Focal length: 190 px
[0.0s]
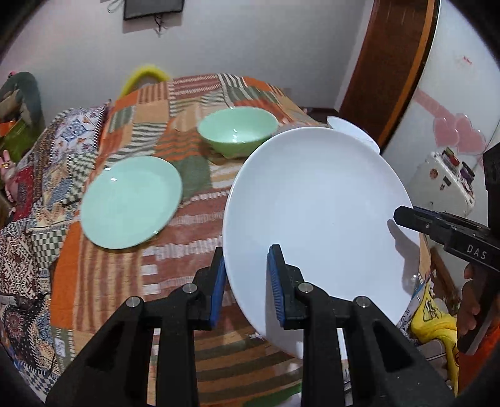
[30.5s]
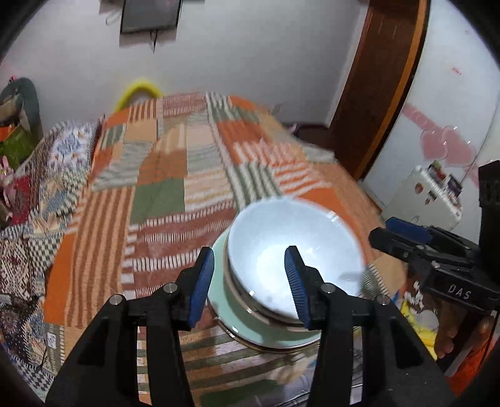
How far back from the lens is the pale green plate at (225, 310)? 0.183 m.
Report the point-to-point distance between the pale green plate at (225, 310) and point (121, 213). 0.258 m.
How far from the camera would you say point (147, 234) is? 0.267 m.
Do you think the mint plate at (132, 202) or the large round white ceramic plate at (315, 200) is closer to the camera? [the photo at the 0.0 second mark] The large round white ceramic plate.
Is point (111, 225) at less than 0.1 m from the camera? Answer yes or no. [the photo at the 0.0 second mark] No.
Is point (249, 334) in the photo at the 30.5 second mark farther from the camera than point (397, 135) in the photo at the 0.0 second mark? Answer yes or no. No.
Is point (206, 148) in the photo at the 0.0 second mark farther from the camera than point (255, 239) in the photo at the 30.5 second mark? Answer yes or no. Yes.
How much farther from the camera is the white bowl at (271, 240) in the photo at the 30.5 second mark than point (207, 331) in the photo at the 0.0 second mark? 0.056 m.
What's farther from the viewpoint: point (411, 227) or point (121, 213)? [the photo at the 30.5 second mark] Point (121, 213).
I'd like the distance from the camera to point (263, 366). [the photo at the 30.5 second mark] 0.150 m.
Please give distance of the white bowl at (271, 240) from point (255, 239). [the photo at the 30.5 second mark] 0.023 m.
